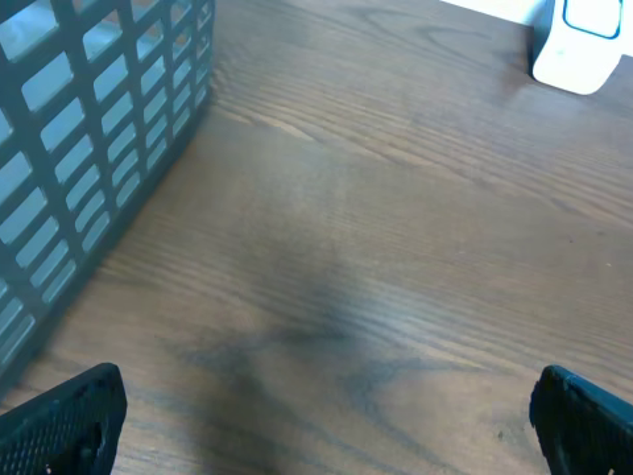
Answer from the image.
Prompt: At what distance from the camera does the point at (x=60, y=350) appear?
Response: The camera is 10.5 in from the point at (x=60, y=350).

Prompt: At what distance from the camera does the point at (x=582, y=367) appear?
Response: The camera is 12.6 in from the point at (x=582, y=367).

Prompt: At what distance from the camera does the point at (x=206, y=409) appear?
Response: The camera is 10.3 in from the point at (x=206, y=409).

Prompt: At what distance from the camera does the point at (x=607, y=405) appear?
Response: The camera is 2.9 in from the point at (x=607, y=405).

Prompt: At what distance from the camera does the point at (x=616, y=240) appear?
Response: The camera is 15.6 in from the point at (x=616, y=240).

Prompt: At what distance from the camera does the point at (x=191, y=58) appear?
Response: The camera is 11.4 in from the point at (x=191, y=58).

